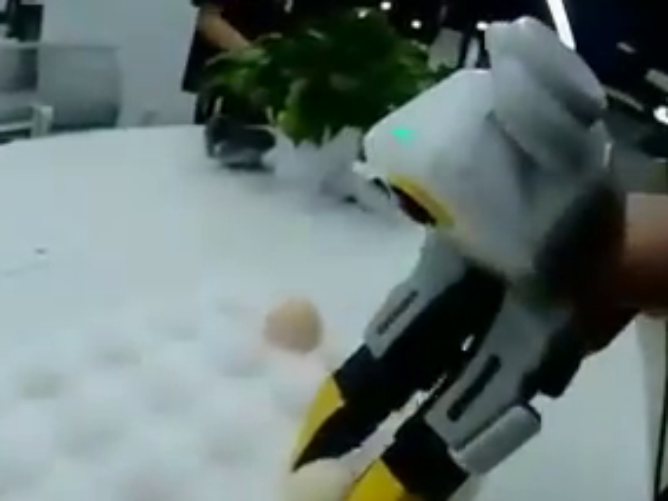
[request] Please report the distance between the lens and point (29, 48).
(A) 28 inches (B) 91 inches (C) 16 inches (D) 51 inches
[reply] B
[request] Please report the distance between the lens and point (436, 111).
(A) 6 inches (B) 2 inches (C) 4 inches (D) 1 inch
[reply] A
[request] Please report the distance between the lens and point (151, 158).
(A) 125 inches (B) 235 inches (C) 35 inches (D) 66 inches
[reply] C
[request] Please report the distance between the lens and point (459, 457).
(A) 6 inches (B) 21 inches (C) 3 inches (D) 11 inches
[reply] A
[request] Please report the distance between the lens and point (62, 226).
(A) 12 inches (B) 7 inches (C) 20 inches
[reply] C
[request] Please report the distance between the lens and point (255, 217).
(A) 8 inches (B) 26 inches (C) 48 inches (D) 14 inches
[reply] B
